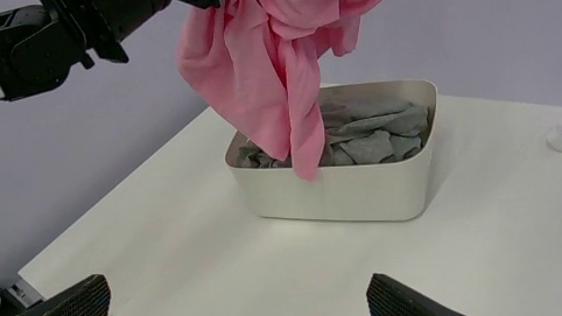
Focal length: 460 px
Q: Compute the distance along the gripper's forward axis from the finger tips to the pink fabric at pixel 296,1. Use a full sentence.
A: The remaining forward travel before the fingers are even with the pink fabric at pixel 296,1 is 372 mm.
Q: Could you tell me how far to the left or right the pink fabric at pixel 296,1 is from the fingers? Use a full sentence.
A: Laterally, the pink fabric at pixel 296,1 lies away from the gripper tips by 59 mm to the right.
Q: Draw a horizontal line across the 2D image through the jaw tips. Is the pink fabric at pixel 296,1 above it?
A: Yes.
